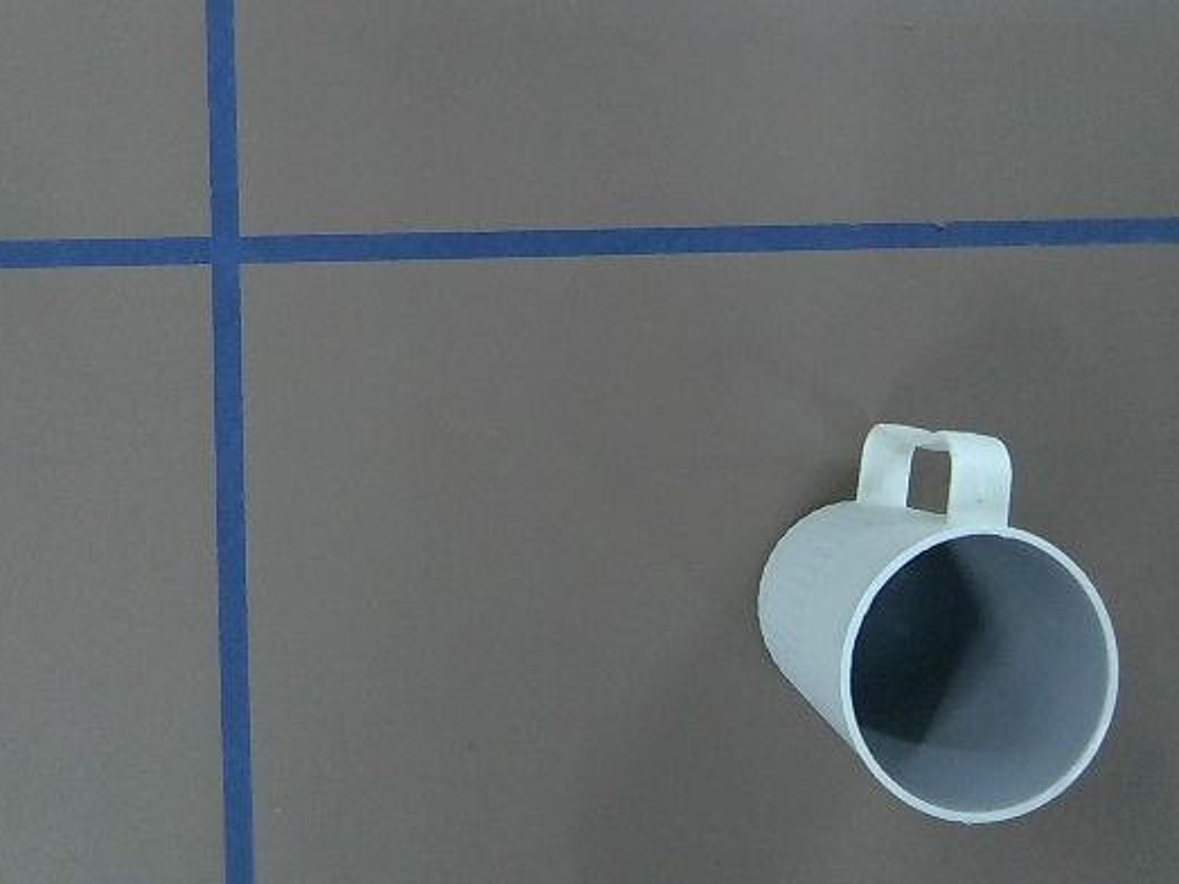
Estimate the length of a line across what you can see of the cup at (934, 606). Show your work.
Real size ~ 10.8 cm
Edges: (843, 503), (1081, 772)
Size in the image = sqrt((1081 - 843)**2 + (772 - 503)**2) = 359 px
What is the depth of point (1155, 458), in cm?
40.4
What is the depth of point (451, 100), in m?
0.386
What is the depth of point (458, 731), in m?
0.382
